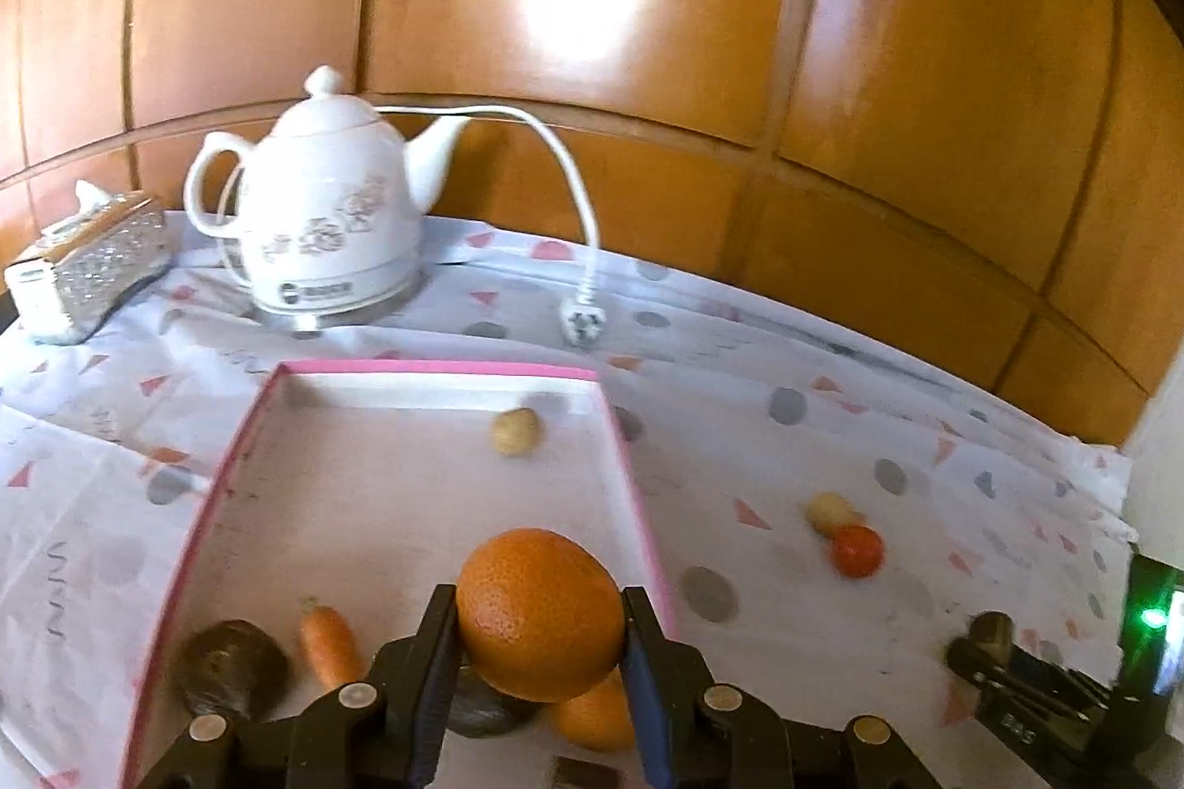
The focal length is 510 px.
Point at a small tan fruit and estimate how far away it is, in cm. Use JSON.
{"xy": [515, 432], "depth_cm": 25.2}
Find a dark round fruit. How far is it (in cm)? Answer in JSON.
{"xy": [232, 668], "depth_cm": 14.1}
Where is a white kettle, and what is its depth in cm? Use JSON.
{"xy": [327, 219], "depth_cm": 29.5}
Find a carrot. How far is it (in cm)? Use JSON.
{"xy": [329, 643], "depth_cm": 16.1}
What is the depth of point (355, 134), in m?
0.283
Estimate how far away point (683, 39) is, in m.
0.302
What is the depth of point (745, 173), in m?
0.376
